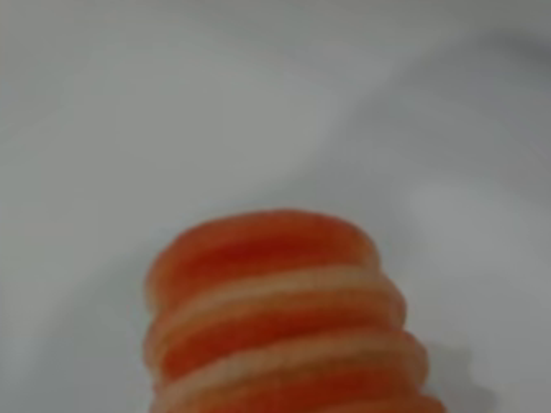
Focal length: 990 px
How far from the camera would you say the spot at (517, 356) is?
27.4 cm
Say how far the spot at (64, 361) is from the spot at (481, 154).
15.2 cm
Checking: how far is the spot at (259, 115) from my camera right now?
38.4 cm
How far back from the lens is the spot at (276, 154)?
36.3 cm
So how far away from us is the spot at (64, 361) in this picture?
30.6 cm
